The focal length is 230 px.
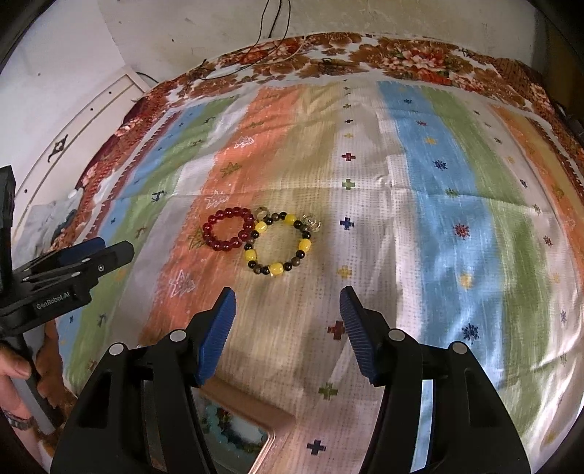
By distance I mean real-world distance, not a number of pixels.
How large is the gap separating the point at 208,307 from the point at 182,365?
180 mm

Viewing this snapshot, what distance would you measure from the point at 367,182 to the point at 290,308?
17.9 centimetres

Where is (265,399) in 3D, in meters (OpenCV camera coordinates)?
(-0.024, 0.149, 0.169)

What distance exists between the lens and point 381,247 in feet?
0.740

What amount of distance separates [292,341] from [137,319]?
0.209 m

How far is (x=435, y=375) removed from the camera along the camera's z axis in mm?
58

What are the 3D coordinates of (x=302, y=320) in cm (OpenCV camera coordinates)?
(1.1, 7.8, 20.5)

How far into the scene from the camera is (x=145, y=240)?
311mm

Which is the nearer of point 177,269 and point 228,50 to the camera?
point 177,269

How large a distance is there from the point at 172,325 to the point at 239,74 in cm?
82.4

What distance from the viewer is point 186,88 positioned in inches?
27.93

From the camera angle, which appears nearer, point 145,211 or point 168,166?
point 145,211

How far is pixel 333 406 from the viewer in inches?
5.93

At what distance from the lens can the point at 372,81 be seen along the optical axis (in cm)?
44.7

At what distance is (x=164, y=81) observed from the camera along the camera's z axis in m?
0.787

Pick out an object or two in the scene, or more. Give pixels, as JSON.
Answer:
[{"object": "white panel", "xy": [73, 134]}, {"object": "red bracelet", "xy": [229, 229]}]

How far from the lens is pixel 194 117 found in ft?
1.767

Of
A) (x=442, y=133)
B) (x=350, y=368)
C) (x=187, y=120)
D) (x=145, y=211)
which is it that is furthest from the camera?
(x=187, y=120)
